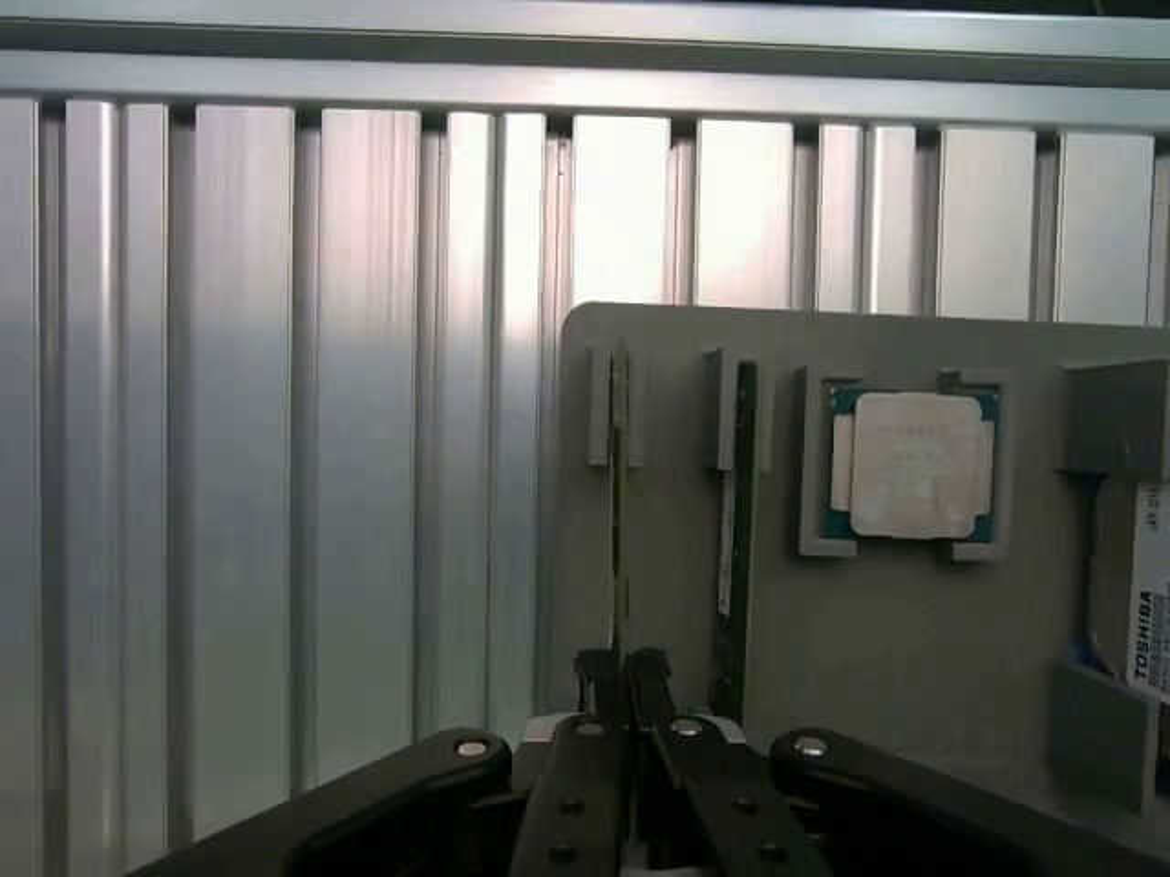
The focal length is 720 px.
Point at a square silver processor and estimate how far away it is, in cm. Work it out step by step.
Pixel: (911, 452)
Opposite edges: (832, 461), (990, 469)
Size in the image = √((990 - 832)² + (469 - 461)²) = 158 px
Real size ≈ 4.9 cm
Distance from the camera = focal length × real size / size in the image = 720 × 4.9 / 158 = 22.3 cm
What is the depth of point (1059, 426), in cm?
22.9
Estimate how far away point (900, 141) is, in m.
0.233
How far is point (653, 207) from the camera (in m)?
0.232
